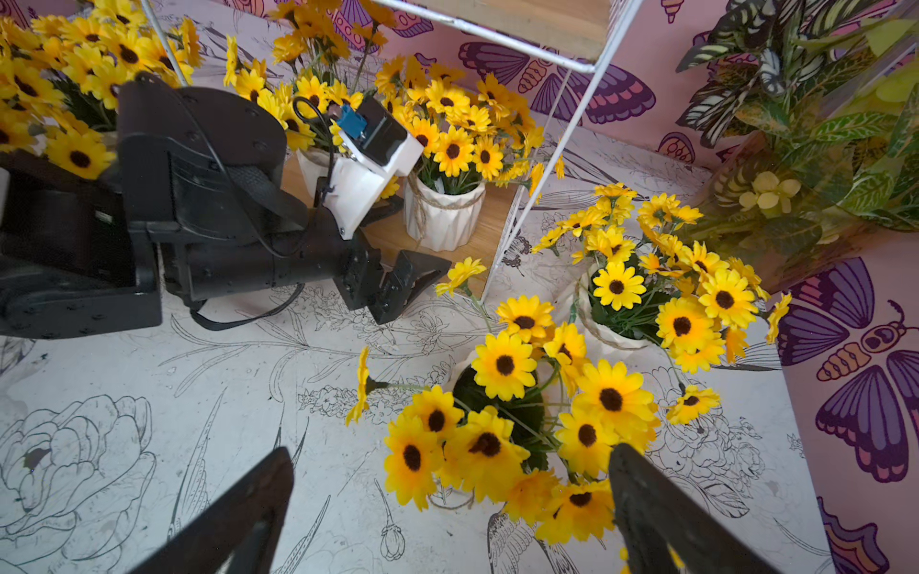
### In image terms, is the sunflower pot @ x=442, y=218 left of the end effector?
Yes

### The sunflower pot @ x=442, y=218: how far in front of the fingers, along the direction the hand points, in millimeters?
270

